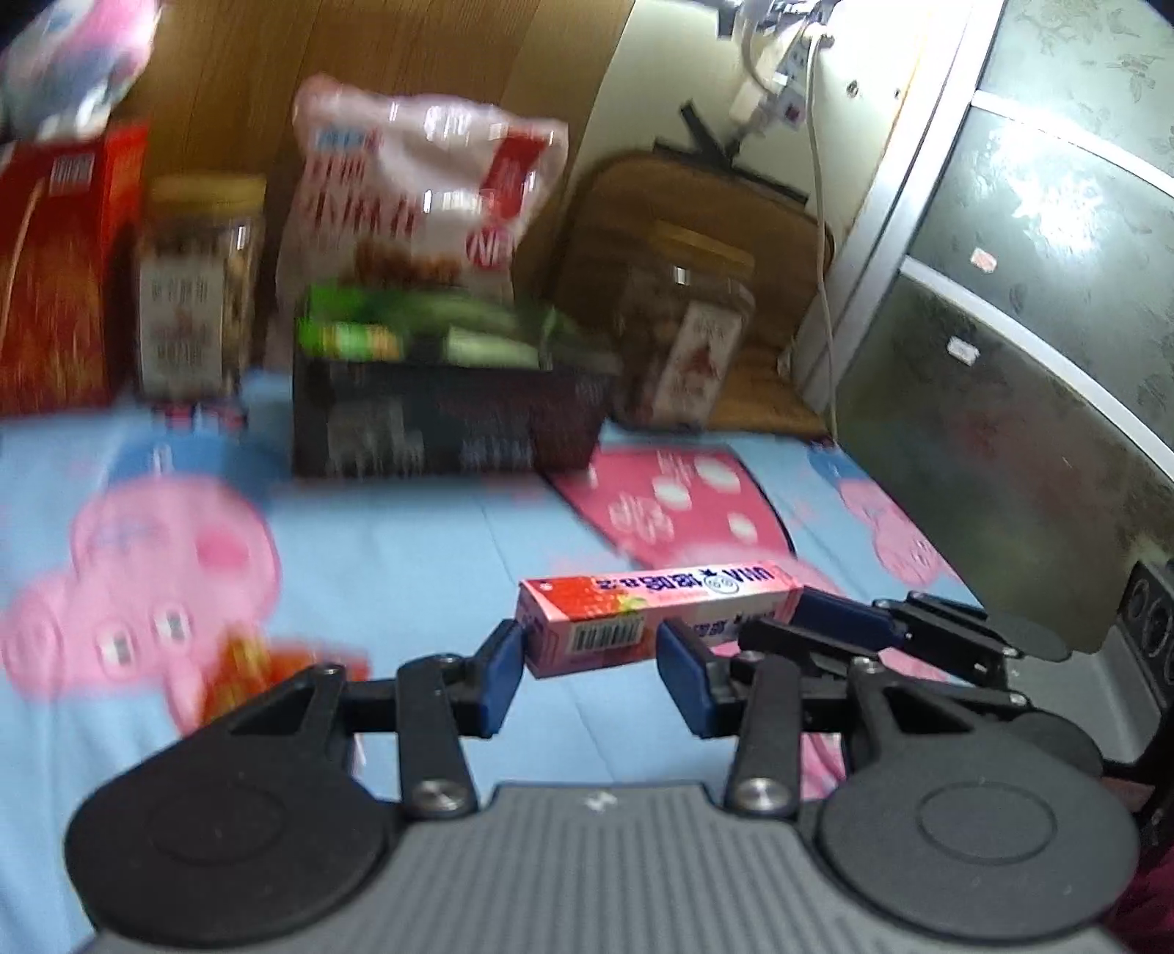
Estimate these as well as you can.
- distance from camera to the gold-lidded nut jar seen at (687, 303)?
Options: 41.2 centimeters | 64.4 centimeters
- 41.2 centimeters
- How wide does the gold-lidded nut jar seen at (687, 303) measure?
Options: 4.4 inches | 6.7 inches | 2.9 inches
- 4.4 inches
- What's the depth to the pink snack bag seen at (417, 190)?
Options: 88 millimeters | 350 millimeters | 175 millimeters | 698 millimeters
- 350 millimeters
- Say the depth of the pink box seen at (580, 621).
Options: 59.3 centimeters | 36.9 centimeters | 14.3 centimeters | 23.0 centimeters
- 14.3 centimeters
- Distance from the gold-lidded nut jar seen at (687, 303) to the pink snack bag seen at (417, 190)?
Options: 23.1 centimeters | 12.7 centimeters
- 23.1 centimeters
